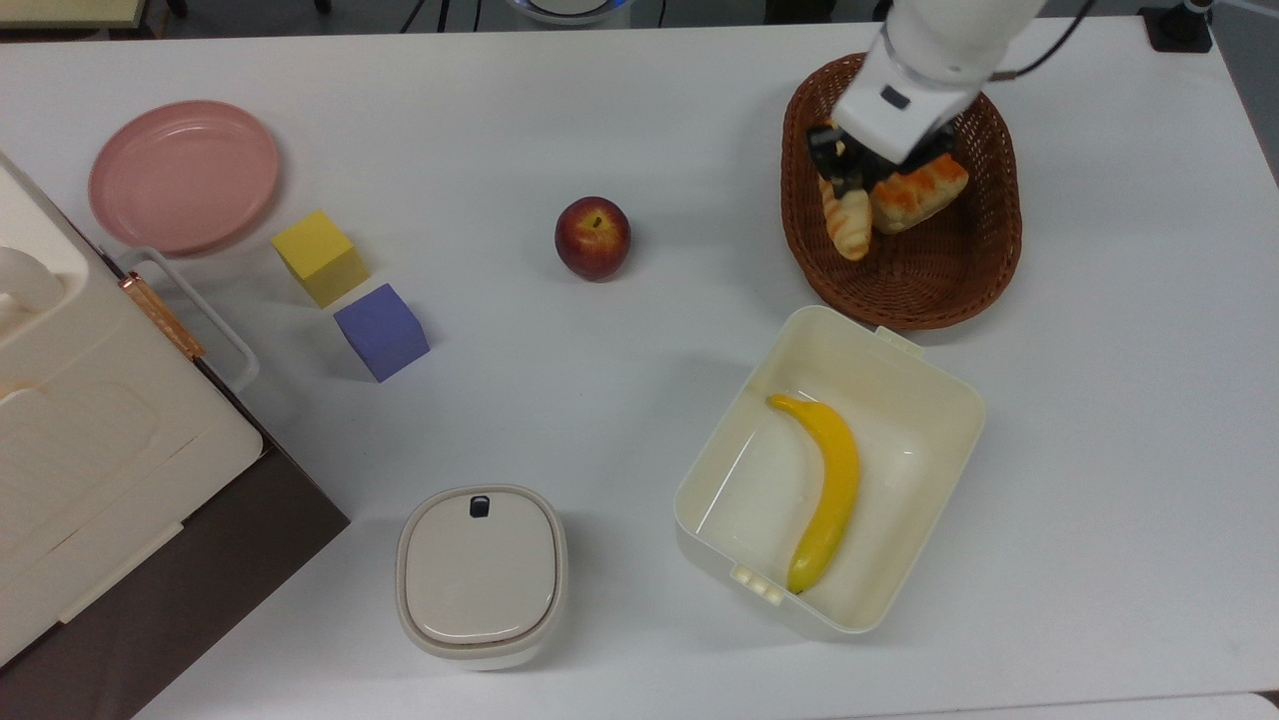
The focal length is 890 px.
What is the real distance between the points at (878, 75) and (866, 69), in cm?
1.0
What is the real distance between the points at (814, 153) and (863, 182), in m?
0.113
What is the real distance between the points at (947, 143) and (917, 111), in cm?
15.1
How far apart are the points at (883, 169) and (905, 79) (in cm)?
17.2
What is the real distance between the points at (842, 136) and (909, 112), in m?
0.116
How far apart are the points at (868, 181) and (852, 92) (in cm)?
21.2
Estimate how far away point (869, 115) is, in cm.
63.9
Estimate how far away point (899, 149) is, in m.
0.637
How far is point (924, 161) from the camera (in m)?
0.795
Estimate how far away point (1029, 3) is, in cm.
55.1
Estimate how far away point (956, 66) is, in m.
0.610
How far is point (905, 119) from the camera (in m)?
0.636
